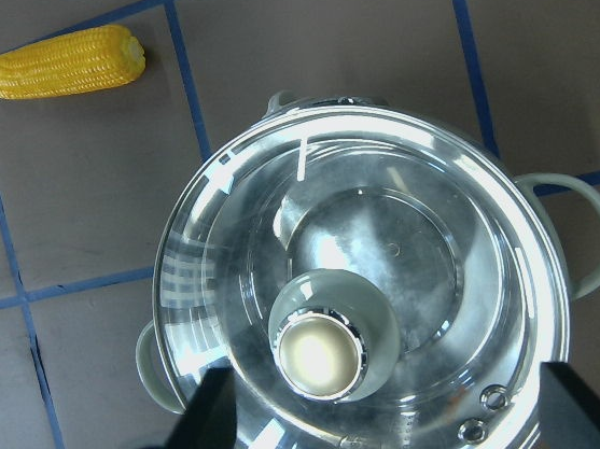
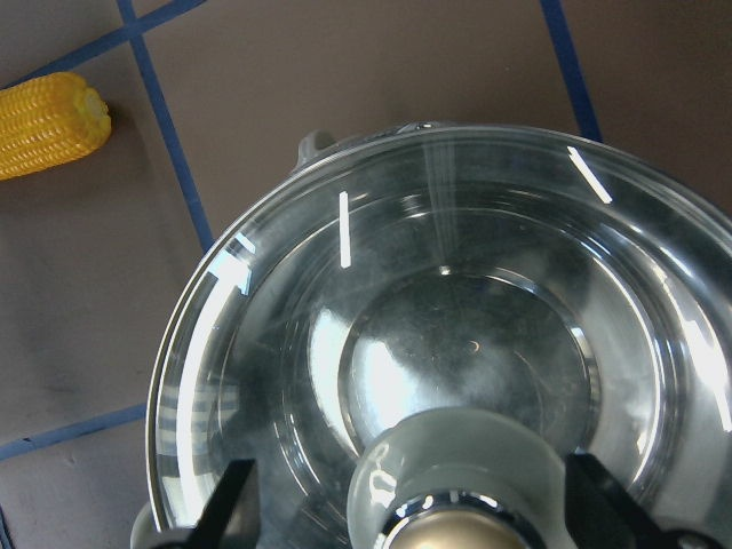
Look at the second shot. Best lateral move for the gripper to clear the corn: right.
